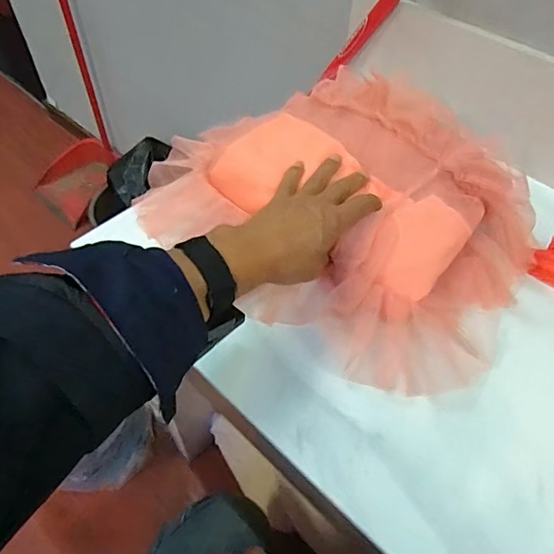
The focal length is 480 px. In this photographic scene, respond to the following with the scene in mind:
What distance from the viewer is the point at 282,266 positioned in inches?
16.36

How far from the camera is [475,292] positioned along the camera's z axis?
0.487m

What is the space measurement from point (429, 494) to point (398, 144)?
0.358 meters

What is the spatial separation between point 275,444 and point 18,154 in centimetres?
151.3

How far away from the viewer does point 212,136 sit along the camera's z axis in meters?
0.590

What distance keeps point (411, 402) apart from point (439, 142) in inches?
11.48

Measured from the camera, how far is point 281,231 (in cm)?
43.1

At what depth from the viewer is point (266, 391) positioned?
0.446 meters

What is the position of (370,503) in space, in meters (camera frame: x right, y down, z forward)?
(0.077, 0.186, 0.397)

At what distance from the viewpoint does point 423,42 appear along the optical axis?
63.0 cm

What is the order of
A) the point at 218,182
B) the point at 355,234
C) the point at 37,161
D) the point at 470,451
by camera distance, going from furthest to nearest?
the point at 37,161 > the point at 218,182 > the point at 355,234 > the point at 470,451

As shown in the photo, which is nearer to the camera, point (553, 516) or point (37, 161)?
point (553, 516)

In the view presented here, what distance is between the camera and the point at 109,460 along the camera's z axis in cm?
102.3

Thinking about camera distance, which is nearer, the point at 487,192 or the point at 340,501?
the point at 340,501

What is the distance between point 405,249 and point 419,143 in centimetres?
13.4

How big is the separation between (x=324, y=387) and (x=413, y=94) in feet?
1.182

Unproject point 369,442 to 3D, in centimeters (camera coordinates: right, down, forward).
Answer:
(8.2, 14.6, 42.6)

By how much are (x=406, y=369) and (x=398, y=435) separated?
0.203ft

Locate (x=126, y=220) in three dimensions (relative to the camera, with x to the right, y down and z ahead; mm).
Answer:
(-183, -68, 585)

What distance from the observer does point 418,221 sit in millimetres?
499

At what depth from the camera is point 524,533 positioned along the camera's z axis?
0.380 m

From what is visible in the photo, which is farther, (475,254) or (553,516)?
(475,254)

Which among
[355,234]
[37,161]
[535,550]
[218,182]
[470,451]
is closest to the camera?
[535,550]
